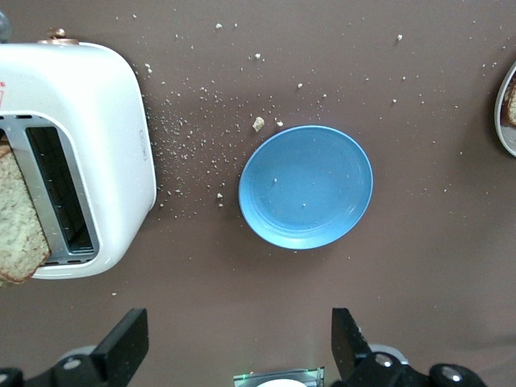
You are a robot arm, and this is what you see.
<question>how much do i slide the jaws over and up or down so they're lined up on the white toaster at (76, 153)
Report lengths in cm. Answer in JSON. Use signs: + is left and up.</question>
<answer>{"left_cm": 14.7, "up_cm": 9.0}</answer>
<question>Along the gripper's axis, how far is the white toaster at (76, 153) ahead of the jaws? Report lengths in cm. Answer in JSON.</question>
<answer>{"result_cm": 10.8}</answer>
